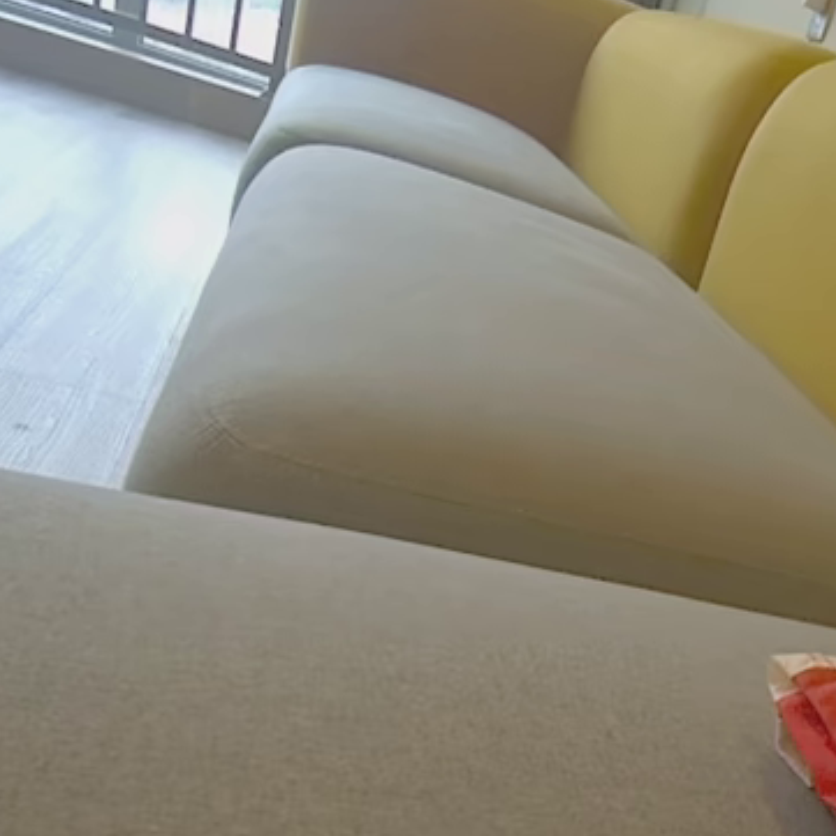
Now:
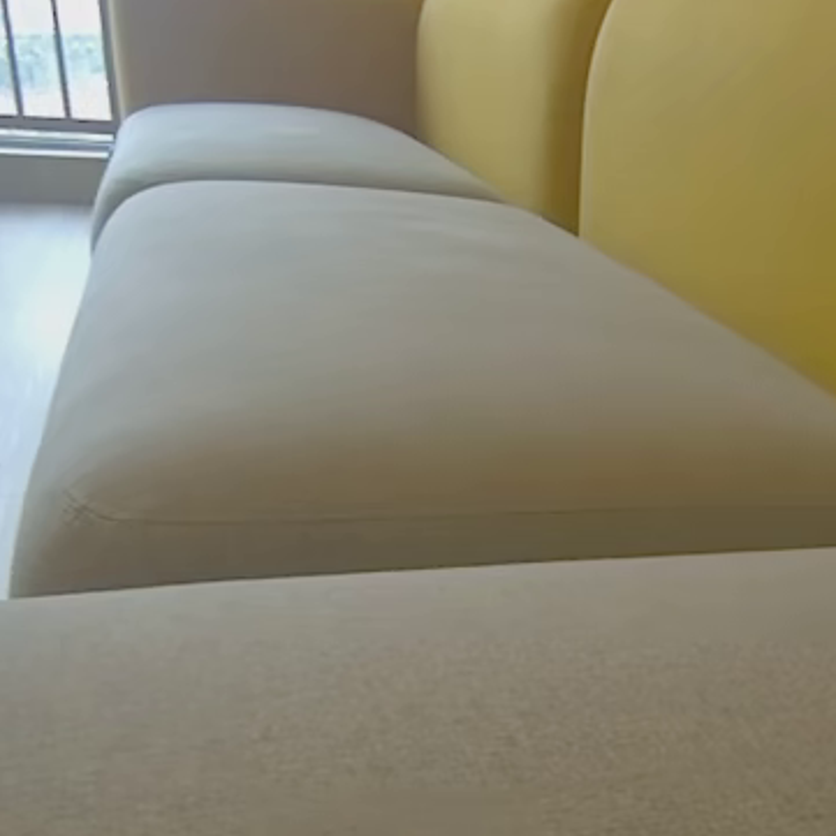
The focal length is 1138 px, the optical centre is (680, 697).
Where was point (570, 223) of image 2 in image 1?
[693, 278]
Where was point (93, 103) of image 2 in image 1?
[259, 42]
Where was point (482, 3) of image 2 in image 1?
[658, 57]
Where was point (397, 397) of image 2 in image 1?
[519, 402]
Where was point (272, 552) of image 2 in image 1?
[378, 513]
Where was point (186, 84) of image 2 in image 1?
[358, 52]
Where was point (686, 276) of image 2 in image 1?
[790, 357]
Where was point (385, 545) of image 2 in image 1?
[480, 533]
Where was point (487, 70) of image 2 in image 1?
[647, 119]
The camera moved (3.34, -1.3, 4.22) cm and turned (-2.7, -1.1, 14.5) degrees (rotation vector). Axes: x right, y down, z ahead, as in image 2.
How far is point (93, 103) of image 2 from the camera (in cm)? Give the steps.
Same point in image 1: (259, 42)
Lens distortion: too large to triangulate
Estimated depth ~ 307.0 cm
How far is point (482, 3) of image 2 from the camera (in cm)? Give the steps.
Same point in image 1: (658, 57)
Lens distortion: too large to triangulate
Estimated depth ~ 186.4 cm
